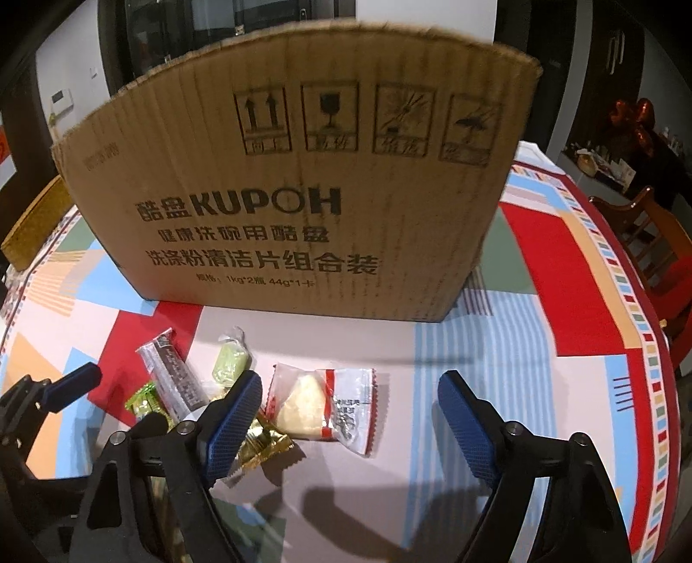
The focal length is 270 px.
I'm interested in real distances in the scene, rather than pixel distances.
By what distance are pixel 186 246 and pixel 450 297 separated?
0.142 meters

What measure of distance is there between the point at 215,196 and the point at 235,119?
0.036 m

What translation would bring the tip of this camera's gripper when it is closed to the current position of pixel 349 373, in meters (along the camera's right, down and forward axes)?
(-0.001, 0.002, 0.002)

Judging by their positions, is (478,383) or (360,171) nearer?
(360,171)

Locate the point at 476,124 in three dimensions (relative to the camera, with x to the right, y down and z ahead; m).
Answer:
(0.038, -0.052, 0.061)

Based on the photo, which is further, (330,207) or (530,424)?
(530,424)

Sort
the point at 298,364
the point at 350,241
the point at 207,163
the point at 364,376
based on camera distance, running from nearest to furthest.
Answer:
the point at 207,163, the point at 350,241, the point at 364,376, the point at 298,364

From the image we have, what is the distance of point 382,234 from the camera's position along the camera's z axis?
10.4 cm

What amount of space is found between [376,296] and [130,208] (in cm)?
13.9

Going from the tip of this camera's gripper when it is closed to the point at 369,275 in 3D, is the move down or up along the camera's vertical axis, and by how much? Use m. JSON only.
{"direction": "up", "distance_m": 0.047}

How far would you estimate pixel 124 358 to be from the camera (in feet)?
0.475

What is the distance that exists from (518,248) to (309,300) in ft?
0.630

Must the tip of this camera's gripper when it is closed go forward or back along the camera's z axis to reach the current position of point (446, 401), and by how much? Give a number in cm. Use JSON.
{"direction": "back", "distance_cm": 2.5}

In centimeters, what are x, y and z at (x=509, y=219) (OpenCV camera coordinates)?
(16.5, -8.2, 23.2)

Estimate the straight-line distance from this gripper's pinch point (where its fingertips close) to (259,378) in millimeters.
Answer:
45

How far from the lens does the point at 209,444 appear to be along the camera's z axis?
6.4cm

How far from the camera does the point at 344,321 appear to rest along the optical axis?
0.163 meters

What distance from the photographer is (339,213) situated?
0.097m

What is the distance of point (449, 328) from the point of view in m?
0.160

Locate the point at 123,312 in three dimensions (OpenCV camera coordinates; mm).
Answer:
(-194, 12, 168)

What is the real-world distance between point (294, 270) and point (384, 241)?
4.7 centimetres

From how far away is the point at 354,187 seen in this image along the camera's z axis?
0.086 meters

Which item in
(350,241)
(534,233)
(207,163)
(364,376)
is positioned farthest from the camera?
(534,233)

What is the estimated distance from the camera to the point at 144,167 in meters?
0.076

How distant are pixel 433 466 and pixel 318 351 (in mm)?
92

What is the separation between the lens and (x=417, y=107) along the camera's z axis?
60 mm
